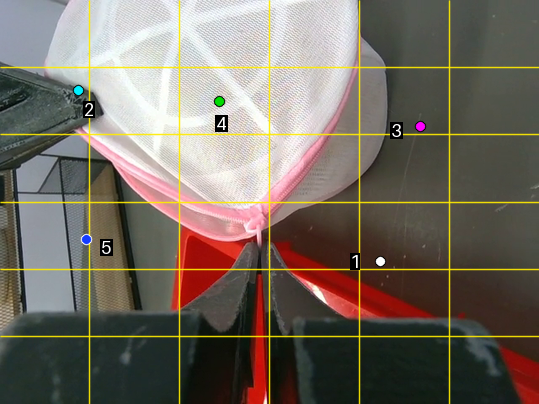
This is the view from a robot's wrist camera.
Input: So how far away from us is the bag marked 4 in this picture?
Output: 15 cm.
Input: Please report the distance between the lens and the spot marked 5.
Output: 67 cm.
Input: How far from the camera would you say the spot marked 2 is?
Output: 17 cm.
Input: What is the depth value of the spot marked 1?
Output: 25 cm.
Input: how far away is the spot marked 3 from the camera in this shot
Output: 23 cm.
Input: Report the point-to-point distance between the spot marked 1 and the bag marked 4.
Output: 17 cm.
